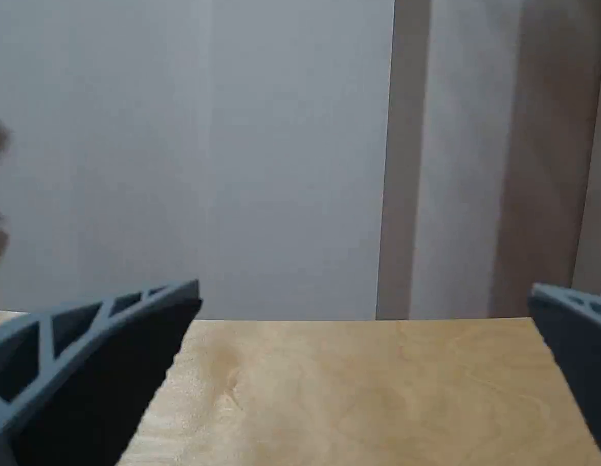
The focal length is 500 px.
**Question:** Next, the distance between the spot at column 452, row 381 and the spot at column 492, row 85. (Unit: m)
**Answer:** ~1.399 metres

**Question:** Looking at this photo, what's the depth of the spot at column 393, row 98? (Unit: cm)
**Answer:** ~158.3 centimetres

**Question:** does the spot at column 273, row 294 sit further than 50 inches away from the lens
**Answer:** yes

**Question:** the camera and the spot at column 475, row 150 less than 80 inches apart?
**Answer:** yes

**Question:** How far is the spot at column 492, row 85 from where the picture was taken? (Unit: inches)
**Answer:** ~62.3 inches

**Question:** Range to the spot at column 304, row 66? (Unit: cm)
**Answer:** ~135.8 centimetres

